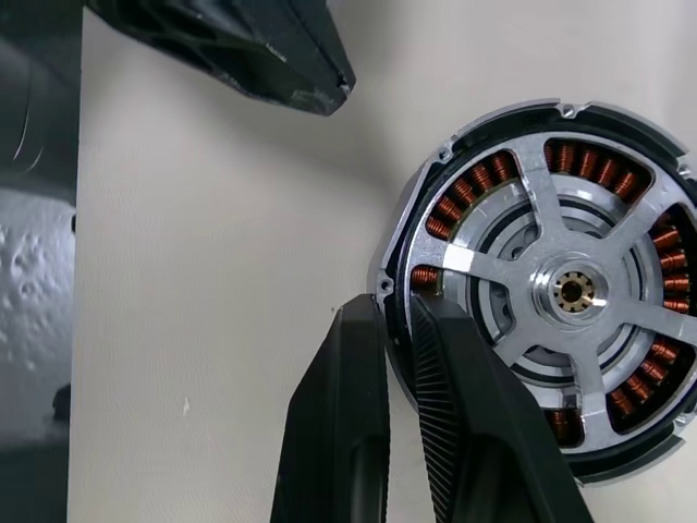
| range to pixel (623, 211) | 10.3cm. |
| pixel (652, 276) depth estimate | 10.2cm. |
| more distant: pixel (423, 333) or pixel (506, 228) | Pixel (506, 228). |
